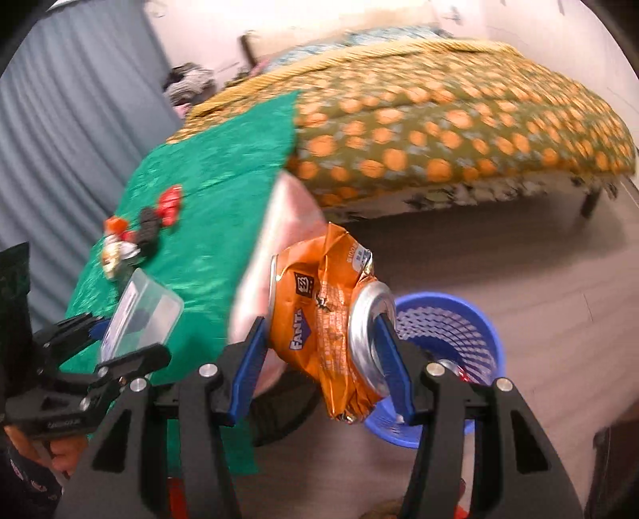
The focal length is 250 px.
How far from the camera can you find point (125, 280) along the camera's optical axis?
0.928 feet

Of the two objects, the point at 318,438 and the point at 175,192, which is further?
the point at 318,438

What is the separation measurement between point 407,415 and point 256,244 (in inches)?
8.73

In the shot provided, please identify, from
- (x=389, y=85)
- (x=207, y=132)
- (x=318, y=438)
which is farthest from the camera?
(x=207, y=132)

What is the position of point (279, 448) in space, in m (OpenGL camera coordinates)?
(-0.106, -0.495, -0.514)

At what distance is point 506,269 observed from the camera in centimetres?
57.8

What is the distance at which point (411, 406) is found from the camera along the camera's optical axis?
0.06m

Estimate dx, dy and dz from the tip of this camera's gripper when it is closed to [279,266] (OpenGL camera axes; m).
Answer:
(-0.019, 0.035, 0.022)

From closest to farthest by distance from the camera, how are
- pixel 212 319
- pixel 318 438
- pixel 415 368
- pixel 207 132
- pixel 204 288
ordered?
pixel 415 368 → pixel 212 319 → pixel 204 288 → pixel 318 438 → pixel 207 132

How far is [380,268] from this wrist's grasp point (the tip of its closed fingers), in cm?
63.0

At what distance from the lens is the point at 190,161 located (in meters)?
0.54

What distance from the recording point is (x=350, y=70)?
2.142ft

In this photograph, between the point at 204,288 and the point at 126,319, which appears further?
the point at 204,288

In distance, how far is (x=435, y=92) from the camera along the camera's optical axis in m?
0.39

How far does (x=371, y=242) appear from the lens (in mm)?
796

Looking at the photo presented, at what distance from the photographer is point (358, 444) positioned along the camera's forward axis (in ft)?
1.54

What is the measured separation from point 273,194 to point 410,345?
26.5 cm

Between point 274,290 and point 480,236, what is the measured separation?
2.594ft

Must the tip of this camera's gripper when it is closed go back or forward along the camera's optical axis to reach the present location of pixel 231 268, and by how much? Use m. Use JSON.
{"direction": "forward", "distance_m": 0.107}

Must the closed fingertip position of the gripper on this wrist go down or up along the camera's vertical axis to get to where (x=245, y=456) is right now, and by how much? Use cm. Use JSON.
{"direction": "down", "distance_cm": 16.9}

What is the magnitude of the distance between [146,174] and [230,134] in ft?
1.23

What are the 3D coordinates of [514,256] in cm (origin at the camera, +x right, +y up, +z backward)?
(60.8, 2.2, -58.5)

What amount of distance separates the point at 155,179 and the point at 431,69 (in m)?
0.90

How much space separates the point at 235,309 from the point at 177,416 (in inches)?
6.02

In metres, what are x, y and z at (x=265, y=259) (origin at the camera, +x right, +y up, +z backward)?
(-0.054, 0.005, -0.245)

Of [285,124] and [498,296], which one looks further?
[498,296]

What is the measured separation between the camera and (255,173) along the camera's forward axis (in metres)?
0.36
